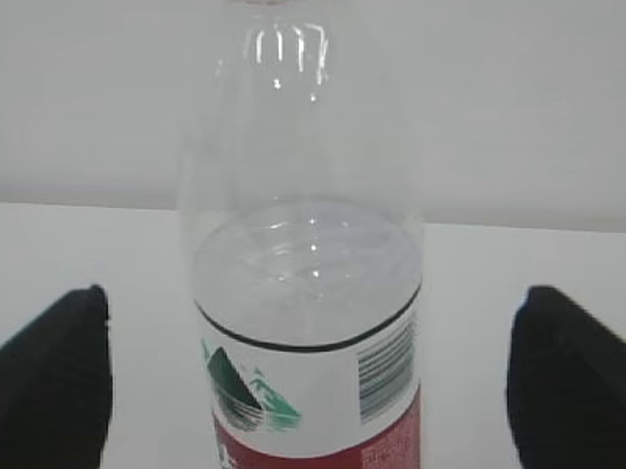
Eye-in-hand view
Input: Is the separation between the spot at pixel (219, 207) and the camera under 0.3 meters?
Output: Yes.
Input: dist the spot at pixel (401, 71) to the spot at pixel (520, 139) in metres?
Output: 0.08 meters.
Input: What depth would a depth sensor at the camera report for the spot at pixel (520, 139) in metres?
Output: 0.42 meters.
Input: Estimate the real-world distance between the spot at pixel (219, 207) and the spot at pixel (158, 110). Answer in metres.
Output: 0.29 meters.
